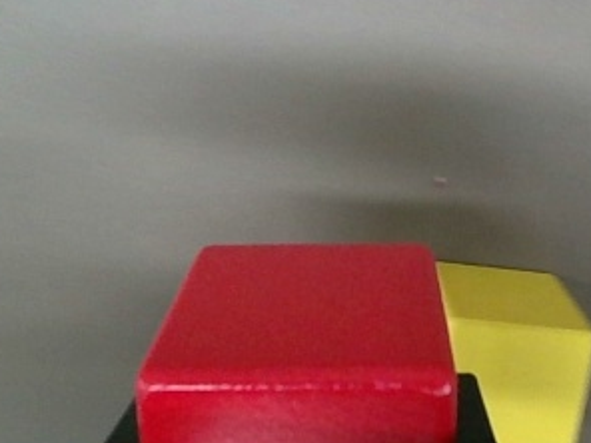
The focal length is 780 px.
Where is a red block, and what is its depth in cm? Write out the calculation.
Pixel: (298, 382)
Edge pixels: (138, 419), (454, 419)
Apparent size = 454 - 138 = 316 px
Actual size ≈ 4.9 cm
Distance from the camera = focal length * actual size / apparent size = 780 * 4.9 / 316 = 12.1 cm
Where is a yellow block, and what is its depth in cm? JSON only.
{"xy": [520, 332], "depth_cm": 23.6}
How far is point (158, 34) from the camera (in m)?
0.27
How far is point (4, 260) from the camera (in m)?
0.28
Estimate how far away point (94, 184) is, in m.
0.28
